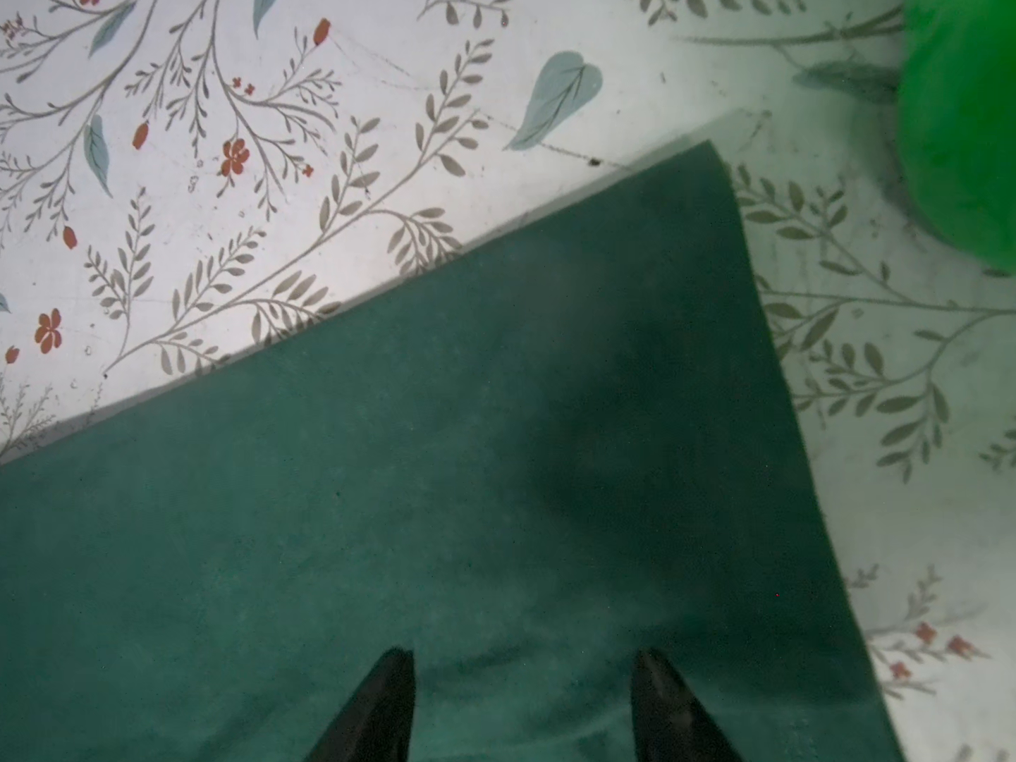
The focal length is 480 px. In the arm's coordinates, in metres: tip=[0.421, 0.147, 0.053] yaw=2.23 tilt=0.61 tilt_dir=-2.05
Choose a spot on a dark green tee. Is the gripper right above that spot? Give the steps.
Dark green tee: pixel (499, 476)
Spot straight below the gripper: (561, 610)
Error right in the image ≈ -0.018 m
Error up in the image ≈ 0.034 m
Image right, in the arm's axes = (cos(yaw), sin(yaw)) = (cos(2.23), sin(2.23)) = (-0.612, 0.790)
Image up, in the arm's axes = (-sin(yaw), cos(yaw)) = (-0.790, -0.612)
Move = error right × image right + error up × image up = -0.018 × (-0.612, 0.790) + 0.034 × (-0.790, -0.612) = (-0.016, -0.035) m
Goal = tip + move = (0.421, 0.147) + (-0.016, -0.035) = (0.405, 0.112) m
Distance to move = √((-0.016)² + (-0.035)²) = 0.038 m
Lined up (within 0.02 m)? 0.038 ≥ 0.02, so no
